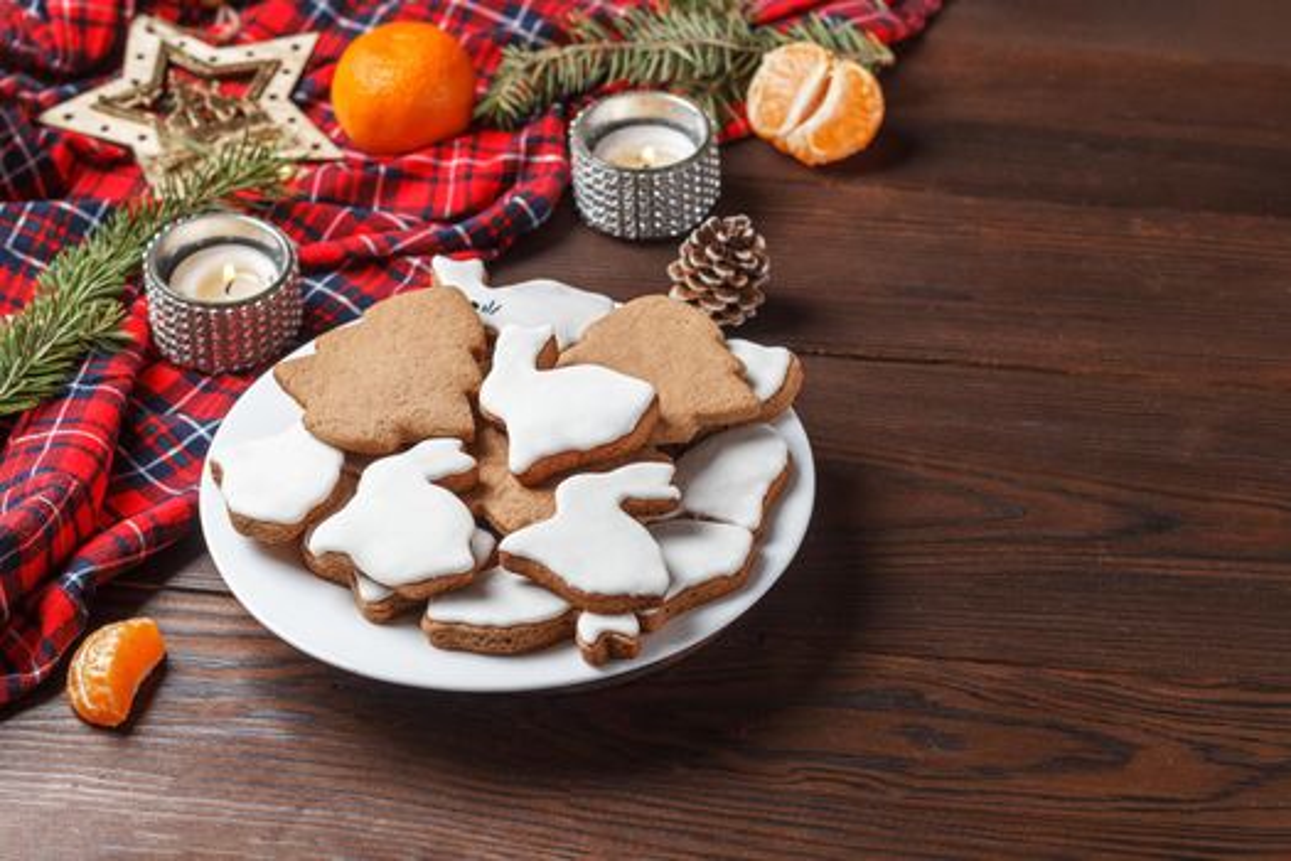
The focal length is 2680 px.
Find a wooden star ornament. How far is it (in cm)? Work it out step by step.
Location: (197, 99)
Opposite edges: (40, 116), (288, 97)
Apparent size = √((288 - 40)² + (116 - 97)²) = 249 px
Physical size ≈ 10.0 cm
Depth = focal length × physical size / apparent size = 2680 × 10.0 / 249 = 107.6 cm
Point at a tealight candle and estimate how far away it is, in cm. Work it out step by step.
Location: (222, 291)
Opposite edges: (183, 220), (261, 362)
Apparent size = √((261 - 183)² + (362 - 220)²) = 162 px
Physical size ≈ 5.8 cm
Depth = focal length × physical size / apparent size = 2680 × 5.8 / 162 = 96.0 cm
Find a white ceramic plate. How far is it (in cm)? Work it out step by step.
Location: (404, 640)
Opposite edges: (217, 567), (753, 601)
Apparent size = √((753 - 217)² + (601 - 567)²) = 537 px
Physical size ≈ 16.6 cm
Depth = focal length × physical size / apparent size = 2680 × 16.6 / 537 = 82.8 cm
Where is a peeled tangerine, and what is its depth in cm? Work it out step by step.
Location: (815, 104)
Opposite edges: (751, 84), (881, 124)
Apparent size = √((881 - 751)² + (124 - 84)²) = 136 px
Physical size ≈ 5.3 cm
Depth = focal length × physical size / apparent size = 2680 × 5.3 / 136 = 104.4 cm
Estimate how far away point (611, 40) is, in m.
1.099
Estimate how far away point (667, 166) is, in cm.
100.3
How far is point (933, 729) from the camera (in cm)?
84.2
